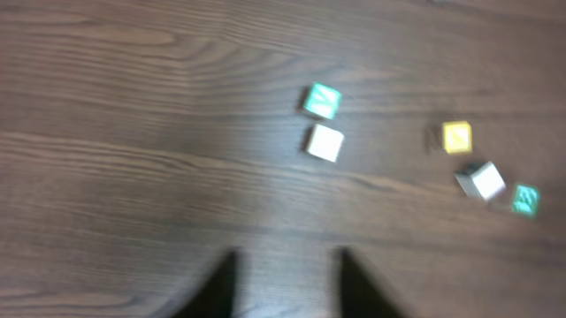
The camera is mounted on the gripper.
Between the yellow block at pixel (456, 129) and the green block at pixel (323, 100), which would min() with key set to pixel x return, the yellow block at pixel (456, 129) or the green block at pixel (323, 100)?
the green block
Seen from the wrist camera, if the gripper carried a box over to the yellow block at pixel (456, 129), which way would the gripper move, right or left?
right
